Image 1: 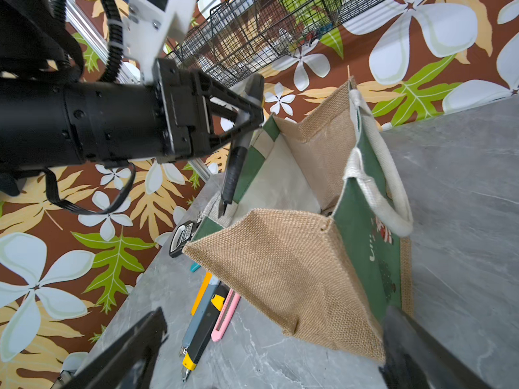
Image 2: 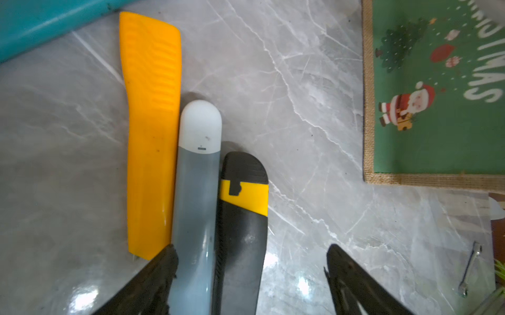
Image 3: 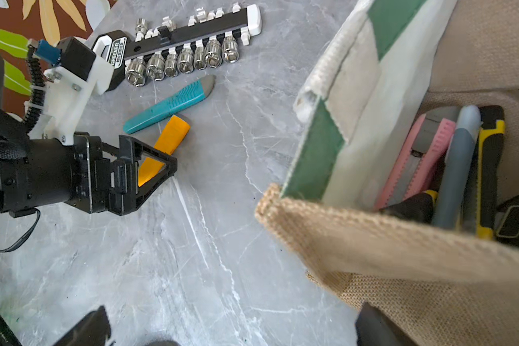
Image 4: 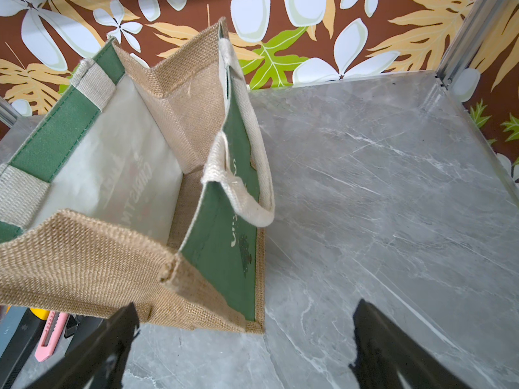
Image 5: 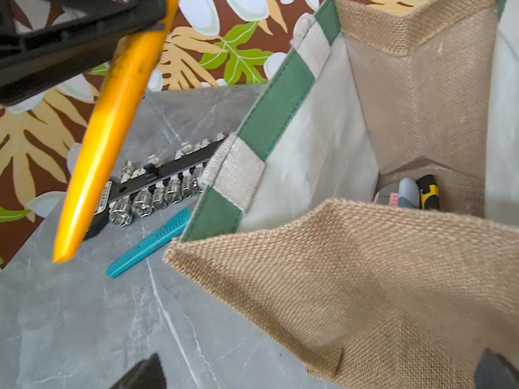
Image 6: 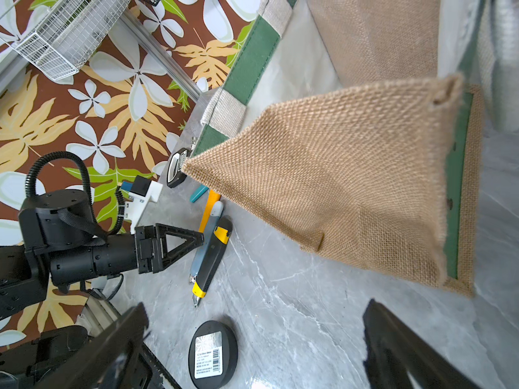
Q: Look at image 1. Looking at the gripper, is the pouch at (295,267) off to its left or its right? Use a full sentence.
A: The pouch at (295,267) lies to the gripper's right.
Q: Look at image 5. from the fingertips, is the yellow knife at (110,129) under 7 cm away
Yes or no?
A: No.
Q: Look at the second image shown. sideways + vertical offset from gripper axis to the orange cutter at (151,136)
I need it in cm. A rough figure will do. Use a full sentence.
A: To aim the arm at the orange cutter at (151,136), jog it 6 cm to the left and 5 cm up.
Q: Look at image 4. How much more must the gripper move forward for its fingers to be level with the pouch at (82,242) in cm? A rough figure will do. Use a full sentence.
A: For the fingertips to be even with the pouch at (82,242), the arm must advance 4 cm.
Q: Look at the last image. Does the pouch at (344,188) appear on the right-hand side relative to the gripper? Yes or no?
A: Yes.
